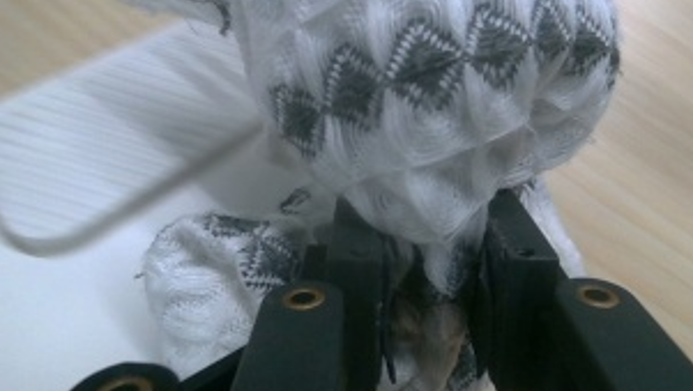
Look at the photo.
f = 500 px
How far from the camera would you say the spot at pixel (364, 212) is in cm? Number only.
7.8
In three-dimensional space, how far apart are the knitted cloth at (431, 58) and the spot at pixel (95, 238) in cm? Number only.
8.8
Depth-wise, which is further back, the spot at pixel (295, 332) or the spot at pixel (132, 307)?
spot at pixel (132, 307)
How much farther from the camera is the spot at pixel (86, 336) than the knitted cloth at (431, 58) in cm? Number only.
4.1
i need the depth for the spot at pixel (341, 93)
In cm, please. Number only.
6.7
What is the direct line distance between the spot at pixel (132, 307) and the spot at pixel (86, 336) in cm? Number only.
1.0
